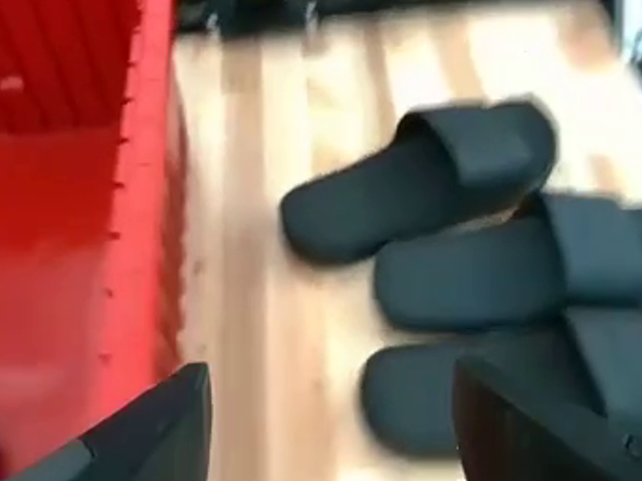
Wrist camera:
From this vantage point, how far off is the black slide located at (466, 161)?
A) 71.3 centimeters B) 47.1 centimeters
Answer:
B)
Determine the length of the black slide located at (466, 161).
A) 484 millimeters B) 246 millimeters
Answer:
B)
